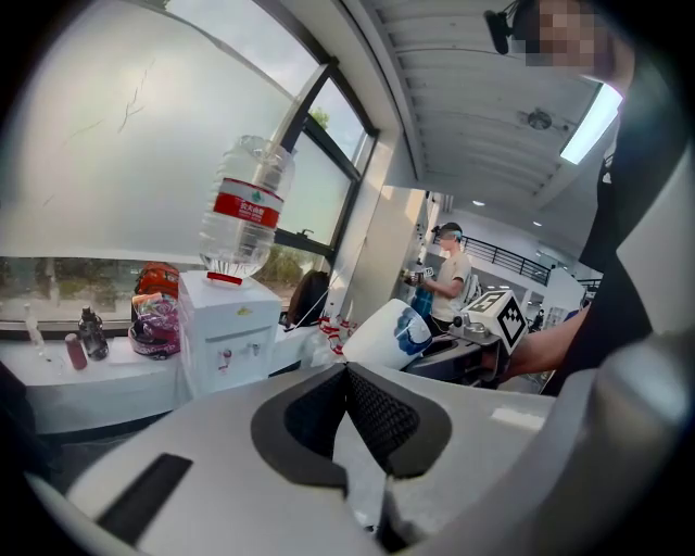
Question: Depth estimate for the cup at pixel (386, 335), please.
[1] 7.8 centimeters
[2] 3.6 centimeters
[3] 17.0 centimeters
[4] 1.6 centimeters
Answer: [3]

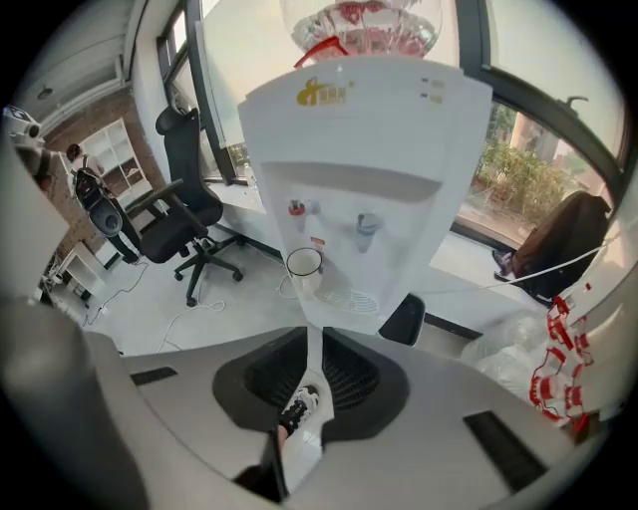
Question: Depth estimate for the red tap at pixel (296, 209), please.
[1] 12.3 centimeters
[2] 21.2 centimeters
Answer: [2]

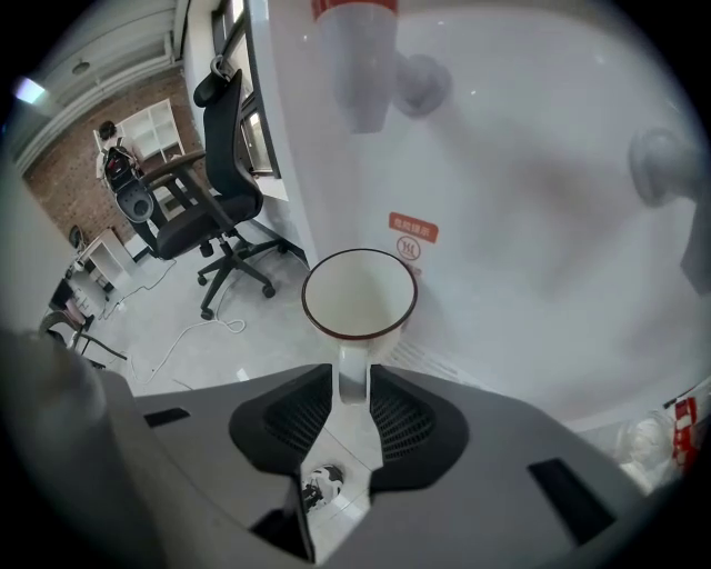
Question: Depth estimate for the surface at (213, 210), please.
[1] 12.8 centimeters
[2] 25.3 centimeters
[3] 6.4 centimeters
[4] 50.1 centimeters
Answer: [4]

